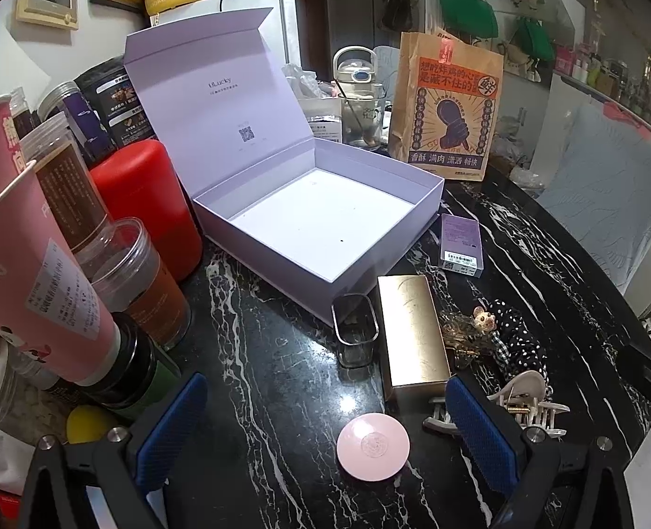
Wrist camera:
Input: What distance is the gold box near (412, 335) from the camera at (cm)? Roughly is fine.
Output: 20 centimeters.
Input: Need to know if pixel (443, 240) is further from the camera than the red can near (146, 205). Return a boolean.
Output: True
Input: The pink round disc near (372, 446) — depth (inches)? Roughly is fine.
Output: 6 inches.
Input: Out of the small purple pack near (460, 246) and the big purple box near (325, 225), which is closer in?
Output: The small purple pack.
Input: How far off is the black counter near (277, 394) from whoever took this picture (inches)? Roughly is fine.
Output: 8 inches.
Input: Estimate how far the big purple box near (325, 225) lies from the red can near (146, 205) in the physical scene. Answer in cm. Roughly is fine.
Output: 21 centimeters.
